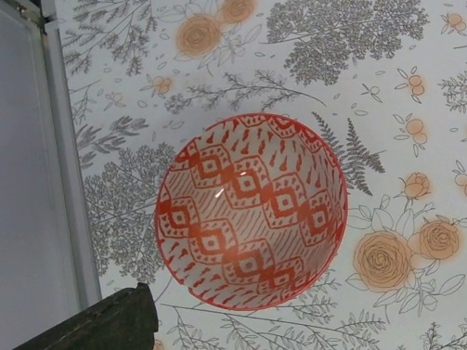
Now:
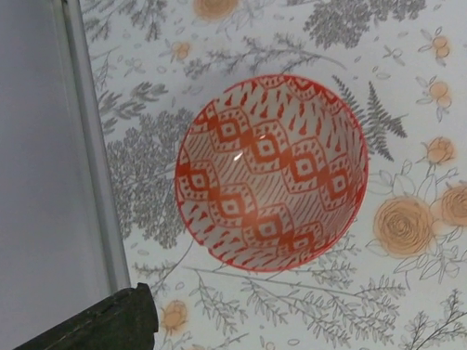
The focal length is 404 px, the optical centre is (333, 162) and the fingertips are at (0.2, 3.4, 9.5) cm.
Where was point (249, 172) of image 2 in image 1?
[230, 207]
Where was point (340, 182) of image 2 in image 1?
[320, 218]
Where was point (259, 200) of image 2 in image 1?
[240, 235]
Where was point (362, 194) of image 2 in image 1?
[342, 229]
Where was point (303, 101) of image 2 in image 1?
[283, 139]
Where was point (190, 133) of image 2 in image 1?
[172, 170]
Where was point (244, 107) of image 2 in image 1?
[225, 144]
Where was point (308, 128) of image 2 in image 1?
[289, 164]
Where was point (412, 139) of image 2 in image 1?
[390, 174]
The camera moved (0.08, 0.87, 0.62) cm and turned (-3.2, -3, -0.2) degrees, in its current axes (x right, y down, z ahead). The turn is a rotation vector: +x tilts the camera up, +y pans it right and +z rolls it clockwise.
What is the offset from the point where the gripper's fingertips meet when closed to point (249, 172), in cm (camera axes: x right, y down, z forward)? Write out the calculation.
Match in image 1: (230, 207)
Lens distortion: small
With the camera's turn undone = (230, 207) rotated by (3.2, 3, 0.2) degrees = (253, 184)
Parallax in y = 184 - 172 = 12 px
Pixels from centre = 184 - 162 = 22 px
Depth = (focal length * move down - pixels from centre * move ahead) / parallax = (404 * 0.87 - 22 * 0.62) / 12 = (351.48 - 13.64) / 12 = 337.84 / 12 = 28.2 cm
Right of the camera = (x - centre x) * depth / focal length = (249 - 333) * 28.2 / 404 = -5.9 cm
Down from the camera = (y - centre y) * depth / focal length = (172 - 162) * 28.2 / 404 = 0.7 cm
Offset = (right, down, depth) - fingertips = (-5.9, 0.7, 28.2) - (0.2, 3.4, 9.5) = (-6.1, -2.7, 18.7) cm
Between the fingers? no
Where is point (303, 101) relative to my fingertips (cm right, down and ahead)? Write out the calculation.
Match in image 1: (283, 139)
Lens distortion: small
With the camera's turn undone = (283, 139) rotated by (3.2, 3, 0.2) degrees = (304, 116)
Parallax in y = 116 - 101 = 15 px
Pixels from centre = 116 - 162 = -46 px
Depth = (focal length * move down - pixels from centre * move ahead) / parallax = (404 * 0.87 - (-46) * 0.62) / 15 = (351.48 - (-28.52)) / 15 = 380 / 15 = 25.3 cm
Right of the camera = (x - centre x) * depth / focal length = (303 - 333) * 25.3 / 404 = -1.9 cm
Down from the camera = (y - centre y) * depth / focal length = (101 - 162) * 25.3 / 404 = -3.8 cm
Offset = (right, down, depth) - fingertips = (-1.9, -3.8, 25.3) - (0.2, 3.4, 9.5) = (-2.1, -7.2, 15.8) cm
Between the fingers? no
